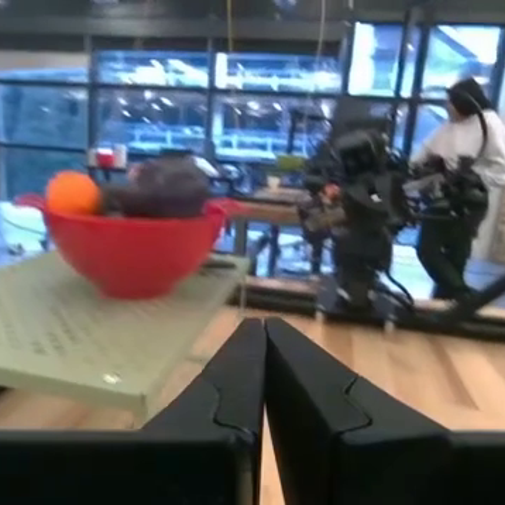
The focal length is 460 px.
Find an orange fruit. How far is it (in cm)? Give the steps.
Location: (74, 195)
Edge pixels: (45, 193), (99, 193)
Span in the image = 99 - 45 = 54 px
Physical span ≈ 4.2 cm
Distance = focal length · physical span / span in the image = 460 · 4.2 / 54 = 35.8 cm
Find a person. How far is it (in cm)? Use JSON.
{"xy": [459, 136], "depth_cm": 250.4}
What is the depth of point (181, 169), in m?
0.35
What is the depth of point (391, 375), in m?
0.56
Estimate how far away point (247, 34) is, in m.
3.84
